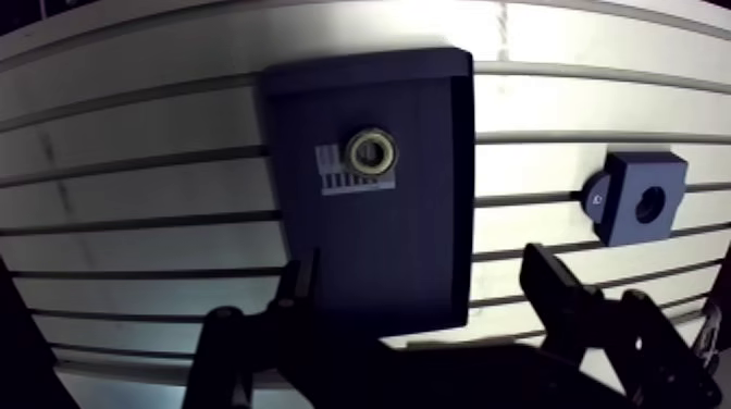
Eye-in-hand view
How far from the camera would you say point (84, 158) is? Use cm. Its depth is about 27cm.
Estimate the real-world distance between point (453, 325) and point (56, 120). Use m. Just about 0.35m.
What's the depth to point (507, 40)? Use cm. Around 25cm.
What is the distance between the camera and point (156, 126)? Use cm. Looks like 27cm.
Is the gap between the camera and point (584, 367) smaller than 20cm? no
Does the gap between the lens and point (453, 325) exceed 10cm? yes
